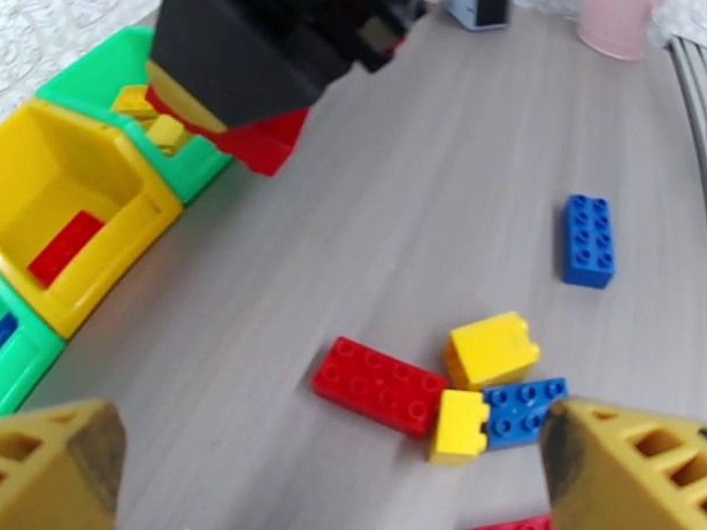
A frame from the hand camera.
- Which side of the frame should the arm head for if it wants to touch the yellow bin at x=52, y=163: right or left?
- Left
- Suppose the picture is reflected across a vertical line. Would the red lego at x=384, y=389 then sit to the left or right of the blue lego at x=589, y=231?
- Right
- Of the two sideways gaps around the blue brick at x=519, y=404, is the gap to the left border the smaller one?
- No
- If a robot misplaced the red lego at x=384, y=389 onto the blue lego at x=589, y=231's location, which direction in the image fixes it, left or right?
- Left
- Cropping slivers off the image's lower edge, which object is lost sooner, the blue brick at x=519, y=404 or the blue lego at x=589, y=231?
- The blue brick
